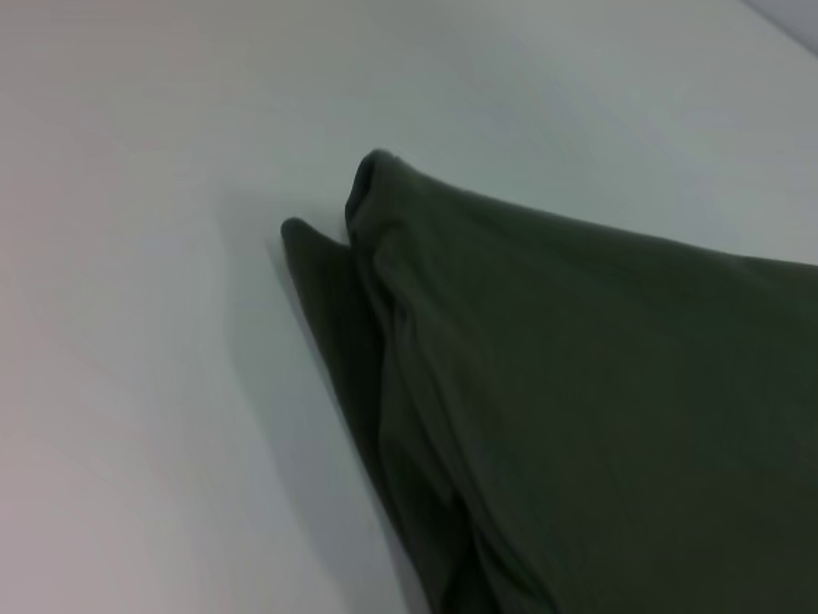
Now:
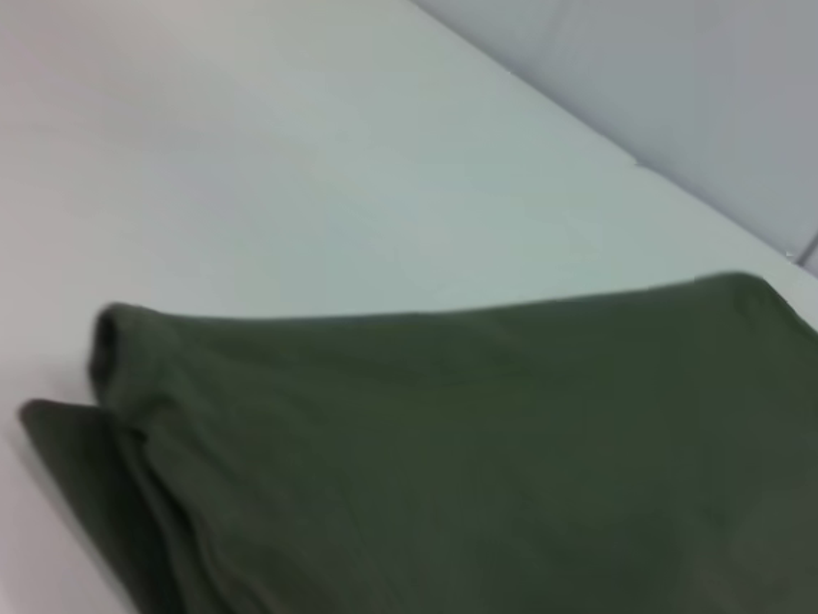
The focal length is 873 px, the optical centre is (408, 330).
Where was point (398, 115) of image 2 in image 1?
[771, 145]
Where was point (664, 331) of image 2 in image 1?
out of view
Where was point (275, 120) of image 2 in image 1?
[648, 140]
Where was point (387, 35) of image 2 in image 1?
[754, 57]
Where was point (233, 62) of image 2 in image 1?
[606, 77]
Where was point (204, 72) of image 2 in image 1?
[580, 86]
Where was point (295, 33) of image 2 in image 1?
[663, 50]
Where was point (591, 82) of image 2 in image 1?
out of view
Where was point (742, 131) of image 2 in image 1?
out of view
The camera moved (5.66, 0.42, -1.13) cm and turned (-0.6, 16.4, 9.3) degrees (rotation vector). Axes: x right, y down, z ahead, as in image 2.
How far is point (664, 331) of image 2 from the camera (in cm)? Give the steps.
In image 1: out of view, so can't triangulate
Depth ≈ 53.2 cm
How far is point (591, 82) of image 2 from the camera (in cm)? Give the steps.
In image 1: out of view, so can't triangulate
Depth ≈ 97.7 cm
